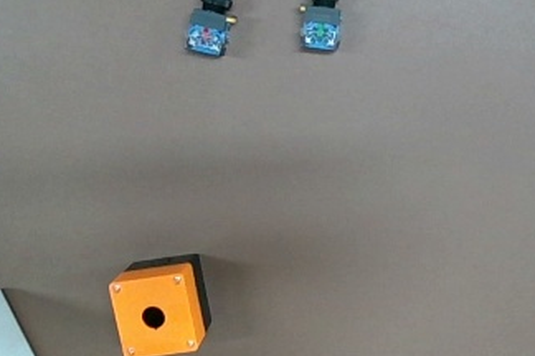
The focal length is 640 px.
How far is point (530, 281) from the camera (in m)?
0.655
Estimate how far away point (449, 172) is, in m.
0.638
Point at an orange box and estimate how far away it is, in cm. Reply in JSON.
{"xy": [160, 309], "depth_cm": 59.5}
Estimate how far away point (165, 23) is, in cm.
61.6
